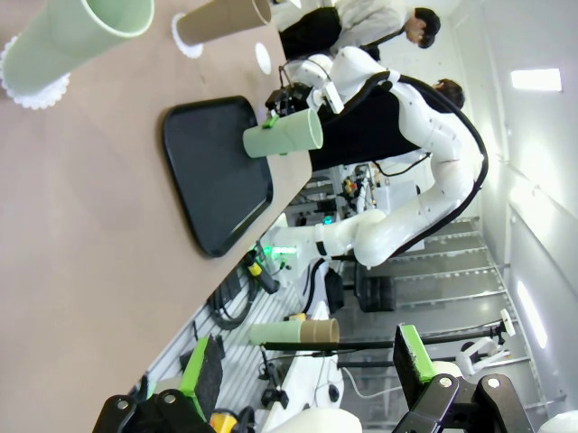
Provide the 3D position vector of the pale green cup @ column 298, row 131 in the camera's frame, axes x right, y down, z forward, in centimetres.
Answer: (2.0, -18.1, 64.2)
